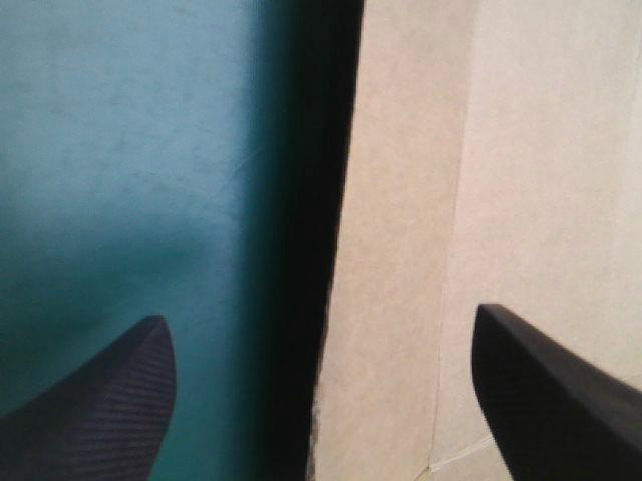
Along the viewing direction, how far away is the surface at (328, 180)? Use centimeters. 19.6 cm
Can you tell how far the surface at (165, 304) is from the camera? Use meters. 0.162 m
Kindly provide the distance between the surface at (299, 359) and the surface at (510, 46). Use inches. 7.3 in
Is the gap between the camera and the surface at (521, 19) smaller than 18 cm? no
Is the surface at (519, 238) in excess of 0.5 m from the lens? no
